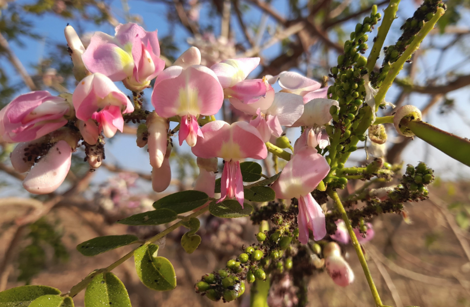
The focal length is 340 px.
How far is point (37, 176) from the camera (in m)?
0.089
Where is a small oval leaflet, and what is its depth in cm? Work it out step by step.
Pixel: (105, 244)
Endpoints: (77, 250), (138, 238)
Size in the image = √((138 − 77)² + (250 − 238)²) = 62 px
Physical size ≈ 1.8 cm
Depth = focal length × physical size ÷ size in the image = 340 × 1.8 ÷ 62 = 9.9 cm
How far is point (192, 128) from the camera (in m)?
0.088
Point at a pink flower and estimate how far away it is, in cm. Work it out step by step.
Pixel: (302, 187)
Endpoints: (301, 148), (308, 240)
Size in the image = √((308 − 301)² + (240 − 148)²) = 92 px
Physical size ≈ 2.5 cm
Depth = focal length × physical size ÷ size in the image = 340 × 2.5 ÷ 92 = 9.2 cm
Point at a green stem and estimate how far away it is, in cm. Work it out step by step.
Pixel: (127, 255)
Endpoints: (63, 294), (208, 206)
Size in the image = √((208 − 63)² + (294 − 206)²) = 170 px
Physical size ≈ 4.6 cm
Depth = focal length × physical size ÷ size in the image = 340 × 4.6 ÷ 170 = 9.2 cm
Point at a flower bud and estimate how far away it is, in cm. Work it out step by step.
Pixel: (76, 52)
Endpoints: (69, 26), (82, 78)
Size in the image = √((82 − 69)² + (78 − 26)²) = 54 px
Physical size ≈ 1.5 cm
Depth = focal length × physical size ÷ size in the image = 340 × 1.5 ÷ 54 = 9.4 cm
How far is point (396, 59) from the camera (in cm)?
8.6
